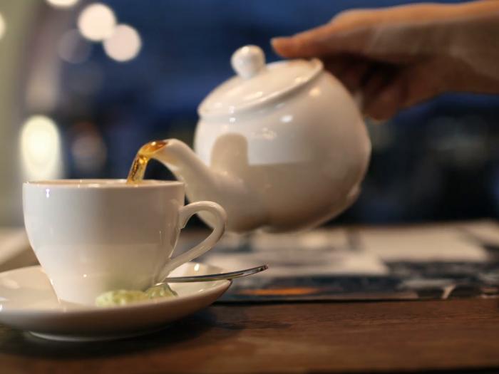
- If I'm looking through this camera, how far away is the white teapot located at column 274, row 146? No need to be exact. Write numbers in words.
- Sixty centimetres
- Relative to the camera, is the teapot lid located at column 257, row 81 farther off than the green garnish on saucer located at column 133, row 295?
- Yes
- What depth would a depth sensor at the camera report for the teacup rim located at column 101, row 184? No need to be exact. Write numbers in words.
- Fifty-four centimetres
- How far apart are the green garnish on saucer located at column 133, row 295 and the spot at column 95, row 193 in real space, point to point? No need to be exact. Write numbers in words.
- Six centimetres
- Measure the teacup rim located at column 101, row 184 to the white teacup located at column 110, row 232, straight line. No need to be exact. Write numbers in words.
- Five centimetres
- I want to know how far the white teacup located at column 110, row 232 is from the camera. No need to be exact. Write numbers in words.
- Forty-nine centimetres
